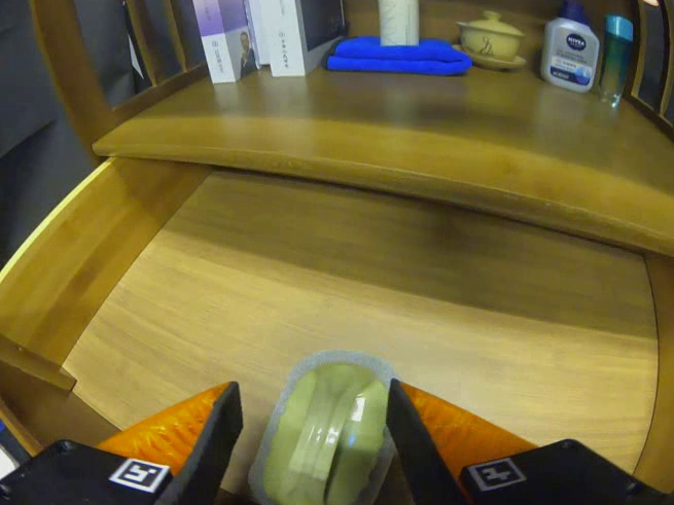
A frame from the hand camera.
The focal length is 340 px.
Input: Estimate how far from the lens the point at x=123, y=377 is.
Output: About 19.4 cm
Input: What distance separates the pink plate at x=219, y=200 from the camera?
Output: I don't see the pink plate anywhere in the frame.
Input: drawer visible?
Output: Yes
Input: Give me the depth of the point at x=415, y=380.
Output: About 18.6 cm
